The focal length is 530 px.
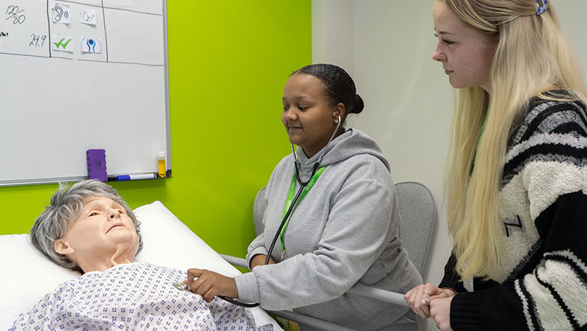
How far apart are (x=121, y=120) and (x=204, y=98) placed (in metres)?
0.41

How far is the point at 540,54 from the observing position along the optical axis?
103 cm

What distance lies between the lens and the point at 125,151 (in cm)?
218

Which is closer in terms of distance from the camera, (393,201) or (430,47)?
(393,201)

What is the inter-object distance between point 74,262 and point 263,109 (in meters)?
1.37

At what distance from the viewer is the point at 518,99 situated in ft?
3.28

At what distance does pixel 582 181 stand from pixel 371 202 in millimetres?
612

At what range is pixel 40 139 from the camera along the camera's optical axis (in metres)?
1.96

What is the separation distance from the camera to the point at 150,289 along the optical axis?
130 cm

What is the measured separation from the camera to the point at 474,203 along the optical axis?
1076 mm

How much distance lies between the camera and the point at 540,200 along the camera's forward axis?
0.94 m

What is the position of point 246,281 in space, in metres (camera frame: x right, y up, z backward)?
(-0.12, -0.30, -1.38)

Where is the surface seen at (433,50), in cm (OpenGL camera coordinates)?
(69, 57, -262)

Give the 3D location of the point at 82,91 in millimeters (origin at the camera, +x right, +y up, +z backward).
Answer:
(-809, 282, -2049)

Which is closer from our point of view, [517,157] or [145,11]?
[517,157]

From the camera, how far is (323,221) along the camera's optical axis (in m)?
1.51

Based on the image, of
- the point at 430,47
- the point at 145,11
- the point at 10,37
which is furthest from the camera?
the point at 430,47

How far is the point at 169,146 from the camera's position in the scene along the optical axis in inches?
90.6

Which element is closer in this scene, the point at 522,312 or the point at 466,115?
the point at 522,312

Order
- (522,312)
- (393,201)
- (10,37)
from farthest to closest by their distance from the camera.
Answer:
1. (10,37)
2. (393,201)
3. (522,312)

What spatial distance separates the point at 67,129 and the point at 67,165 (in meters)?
0.14

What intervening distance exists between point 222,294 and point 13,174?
3.40 ft

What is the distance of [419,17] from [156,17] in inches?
50.9
